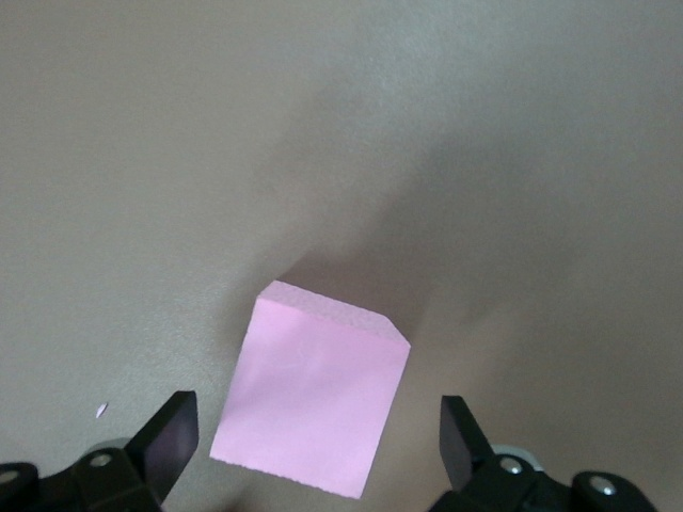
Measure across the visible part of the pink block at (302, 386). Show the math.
True span ≈ 5.8 cm
Opposite edges: (237, 367), (388, 413)
Apparent span = √((388 − 237)² + (413 − 367)²) = 158 px
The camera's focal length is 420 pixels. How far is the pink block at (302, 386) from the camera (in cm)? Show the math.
Distance from the camera = focal length × true span ÷ apparent span = 420 × 5.8 ÷ 158 = 15.4 cm
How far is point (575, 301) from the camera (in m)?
0.22
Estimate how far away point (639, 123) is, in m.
0.22
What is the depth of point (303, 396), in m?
0.15
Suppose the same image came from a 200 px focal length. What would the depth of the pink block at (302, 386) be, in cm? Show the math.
Distance from the camera = focal length × true span ÷ apparent span = 200 × 5.8 ÷ 158 = 7.3 cm
